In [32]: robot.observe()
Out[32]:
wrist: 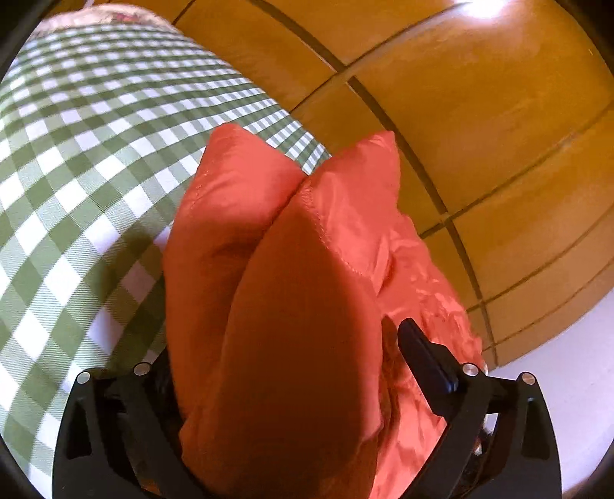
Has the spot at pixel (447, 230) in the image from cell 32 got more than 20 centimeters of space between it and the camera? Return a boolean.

true

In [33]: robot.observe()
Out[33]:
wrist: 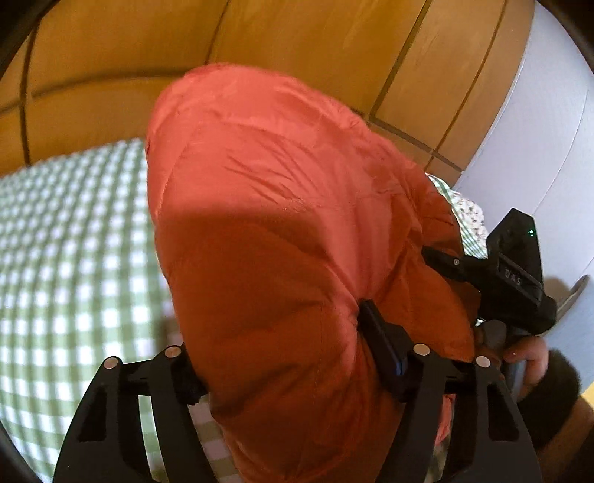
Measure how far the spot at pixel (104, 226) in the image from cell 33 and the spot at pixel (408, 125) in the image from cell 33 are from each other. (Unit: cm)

70.2

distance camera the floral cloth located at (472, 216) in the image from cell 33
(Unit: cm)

65.4

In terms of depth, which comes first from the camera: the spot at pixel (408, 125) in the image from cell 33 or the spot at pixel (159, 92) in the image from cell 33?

spot at pixel (159, 92) in the image from cell 33

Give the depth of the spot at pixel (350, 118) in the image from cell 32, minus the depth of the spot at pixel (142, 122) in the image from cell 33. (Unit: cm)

11.4

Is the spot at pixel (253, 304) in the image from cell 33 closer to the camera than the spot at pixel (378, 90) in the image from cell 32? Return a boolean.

true

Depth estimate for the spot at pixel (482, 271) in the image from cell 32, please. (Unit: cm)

55.9

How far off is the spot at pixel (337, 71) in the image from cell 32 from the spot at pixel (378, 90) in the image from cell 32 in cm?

8.4

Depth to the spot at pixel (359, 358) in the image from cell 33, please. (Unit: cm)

8.1

